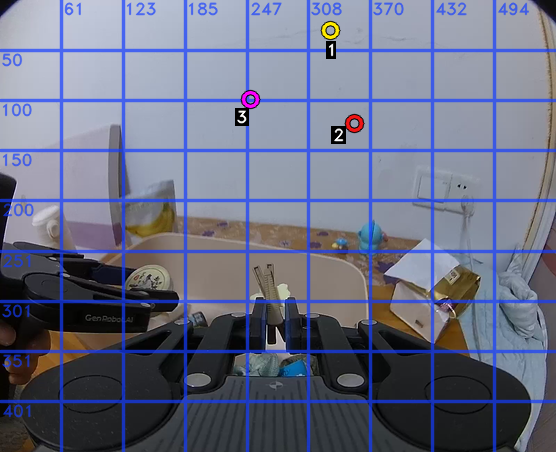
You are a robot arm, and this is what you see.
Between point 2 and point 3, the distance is 23.2 centimeters.
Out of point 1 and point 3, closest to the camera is point 1.
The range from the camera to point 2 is 48.3 centimeters.
